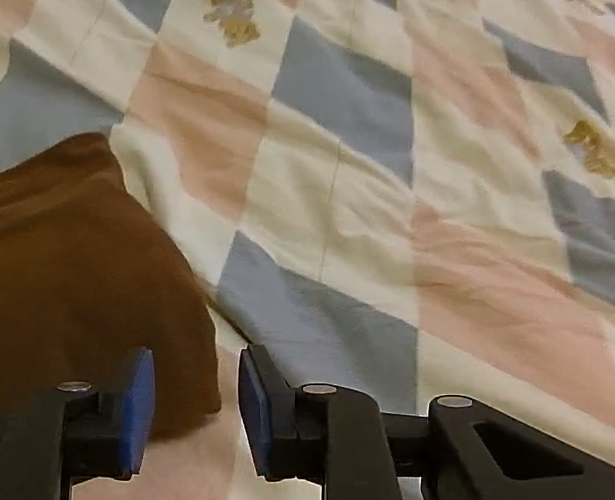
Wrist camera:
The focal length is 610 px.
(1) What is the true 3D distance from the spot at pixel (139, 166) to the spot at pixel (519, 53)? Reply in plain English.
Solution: The spot at pixel (519, 53) lies at a distance from the spot at pixel (139, 166) of about 0.421 m.
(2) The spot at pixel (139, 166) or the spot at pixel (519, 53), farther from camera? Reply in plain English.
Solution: Out of the spot at pixel (139, 166) and the spot at pixel (519, 53), the one further from the camera is the spot at pixel (519, 53).
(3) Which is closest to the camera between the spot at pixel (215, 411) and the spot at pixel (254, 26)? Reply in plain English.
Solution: Between the spot at pixel (215, 411) and the spot at pixel (254, 26), the one more in the foreground is the spot at pixel (215, 411).
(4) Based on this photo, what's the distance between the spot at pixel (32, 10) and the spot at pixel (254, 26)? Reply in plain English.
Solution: Measured point to point, the spot at pixel (32, 10) and the spot at pixel (254, 26) are 0.208 m apart.
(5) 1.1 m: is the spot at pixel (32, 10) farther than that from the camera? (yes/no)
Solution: no
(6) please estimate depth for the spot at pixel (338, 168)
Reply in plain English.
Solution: The range from the camera to the spot at pixel (338, 168) is 0.443 m.
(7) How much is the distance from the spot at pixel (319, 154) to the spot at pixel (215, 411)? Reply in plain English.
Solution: The distance of the spot at pixel (319, 154) from the spot at pixel (215, 411) is about 0.234 m.
